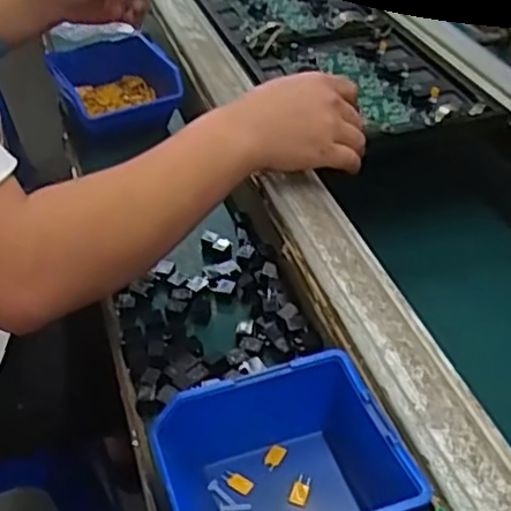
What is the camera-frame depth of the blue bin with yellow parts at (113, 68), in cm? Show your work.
Edge pixels: (60, 100), (180, 74)
Real size across the view ≈ 13.5 cm
Size in pixels = √((180 - 60)² + (100 - 74)²) = 123 px
Focal length ≈ 720 px
Distance from the camera = focal length × real size / size in pixels = 720 × 13.5 / 123 = 79.0 cm
